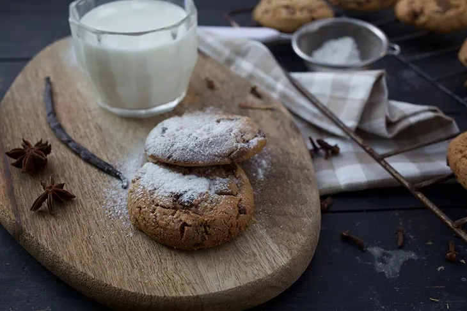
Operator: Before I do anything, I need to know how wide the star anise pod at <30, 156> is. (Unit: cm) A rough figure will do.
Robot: Roughly 3 centimetres.
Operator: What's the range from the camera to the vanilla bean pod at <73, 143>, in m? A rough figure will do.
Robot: The vanilla bean pod at <73, 143> sits about 0.58 metres away.
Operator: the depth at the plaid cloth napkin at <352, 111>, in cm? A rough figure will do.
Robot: The plaid cloth napkin at <352, 111> sits about 62 centimetres away.
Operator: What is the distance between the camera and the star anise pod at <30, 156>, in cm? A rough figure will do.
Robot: Roughly 55 centimetres from the viewpoint.
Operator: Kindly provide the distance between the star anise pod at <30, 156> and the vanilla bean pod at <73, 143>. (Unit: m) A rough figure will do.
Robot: 0.04 metres
